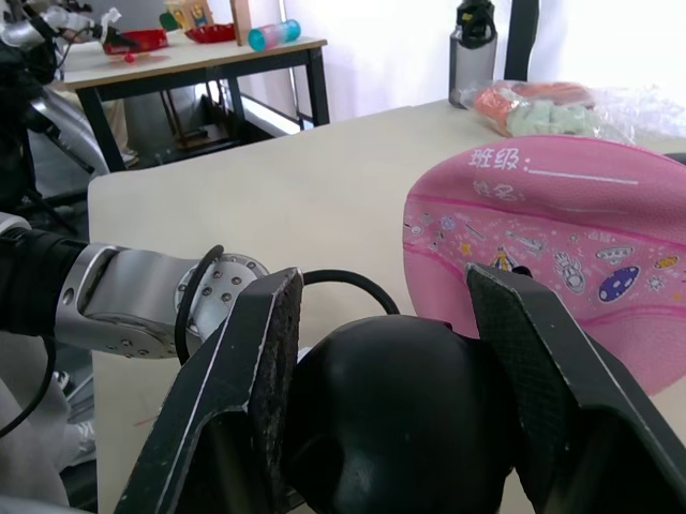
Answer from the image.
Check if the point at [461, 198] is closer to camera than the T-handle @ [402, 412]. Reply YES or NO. NO
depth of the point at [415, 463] approx. 6.3cm
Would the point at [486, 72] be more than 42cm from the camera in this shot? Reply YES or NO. YES
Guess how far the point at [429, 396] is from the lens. approx. 6.7cm
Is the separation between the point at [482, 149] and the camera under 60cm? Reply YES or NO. YES
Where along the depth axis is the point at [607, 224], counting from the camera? approx. 23.5cm
